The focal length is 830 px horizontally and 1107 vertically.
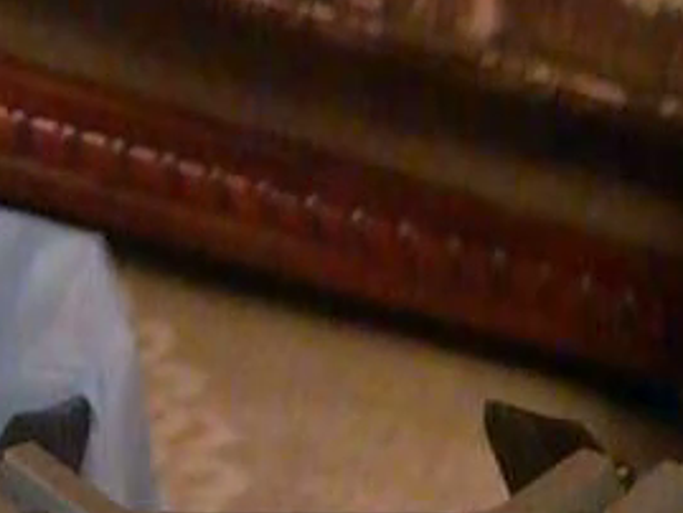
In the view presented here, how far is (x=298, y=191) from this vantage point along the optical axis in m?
0.67

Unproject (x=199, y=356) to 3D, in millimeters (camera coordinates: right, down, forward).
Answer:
(-125, 65, 717)

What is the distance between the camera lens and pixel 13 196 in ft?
2.11

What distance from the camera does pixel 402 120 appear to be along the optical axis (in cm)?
66.8

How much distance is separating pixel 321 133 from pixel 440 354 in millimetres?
253

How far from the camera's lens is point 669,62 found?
570 millimetres

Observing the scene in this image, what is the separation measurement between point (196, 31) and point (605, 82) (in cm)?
29.2

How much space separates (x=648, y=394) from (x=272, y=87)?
49.9cm

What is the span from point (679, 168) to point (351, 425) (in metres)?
0.32

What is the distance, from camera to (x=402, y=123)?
2.196ft

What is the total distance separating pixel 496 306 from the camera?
735 millimetres

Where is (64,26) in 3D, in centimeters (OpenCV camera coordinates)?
(-21.3, -13.2, 60.6)

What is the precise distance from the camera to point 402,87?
25.76 inches

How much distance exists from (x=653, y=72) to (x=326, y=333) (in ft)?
1.16

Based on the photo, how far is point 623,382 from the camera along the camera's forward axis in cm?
91.8

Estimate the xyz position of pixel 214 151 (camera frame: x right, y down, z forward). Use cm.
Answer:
(-10.4, -6.4, 65.6)

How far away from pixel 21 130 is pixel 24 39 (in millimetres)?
55

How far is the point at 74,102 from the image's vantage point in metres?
0.63
